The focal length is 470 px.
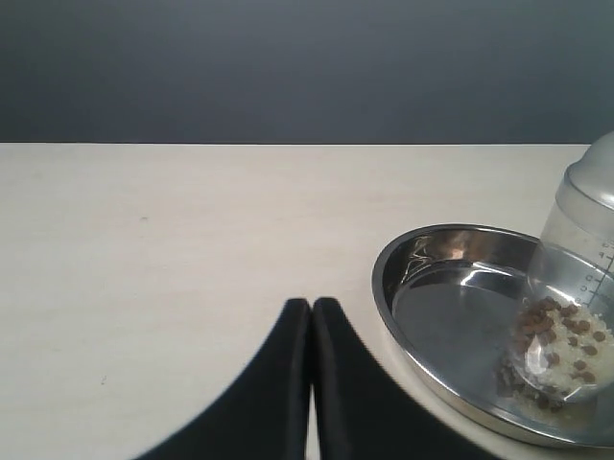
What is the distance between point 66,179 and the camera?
53.6 cm

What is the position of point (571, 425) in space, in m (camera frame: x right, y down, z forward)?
(0.173, 0.141, 0.311)

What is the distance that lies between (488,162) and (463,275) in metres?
0.318

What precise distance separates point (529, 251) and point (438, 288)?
0.308ft

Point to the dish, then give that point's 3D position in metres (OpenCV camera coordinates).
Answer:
(421,287), at (0.104, 0.070, 0.424)

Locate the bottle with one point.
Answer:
(571, 306)

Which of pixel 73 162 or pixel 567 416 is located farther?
pixel 73 162

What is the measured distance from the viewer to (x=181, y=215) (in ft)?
1.620

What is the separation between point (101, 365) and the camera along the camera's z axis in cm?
31.8

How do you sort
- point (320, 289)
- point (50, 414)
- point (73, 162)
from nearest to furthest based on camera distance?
point (50, 414) < point (320, 289) < point (73, 162)

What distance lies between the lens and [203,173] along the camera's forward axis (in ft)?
1.915

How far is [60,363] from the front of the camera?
0.316m

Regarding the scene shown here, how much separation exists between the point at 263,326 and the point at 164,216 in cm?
18.9

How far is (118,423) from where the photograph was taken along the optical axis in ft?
0.924

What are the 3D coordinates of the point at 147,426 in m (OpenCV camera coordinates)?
(-0.093, 0.129, 0.281)

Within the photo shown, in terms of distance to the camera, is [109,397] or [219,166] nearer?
[109,397]

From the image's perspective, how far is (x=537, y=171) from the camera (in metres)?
0.691

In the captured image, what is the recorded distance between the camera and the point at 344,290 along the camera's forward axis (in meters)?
0.408

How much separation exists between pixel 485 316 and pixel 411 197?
20.7cm
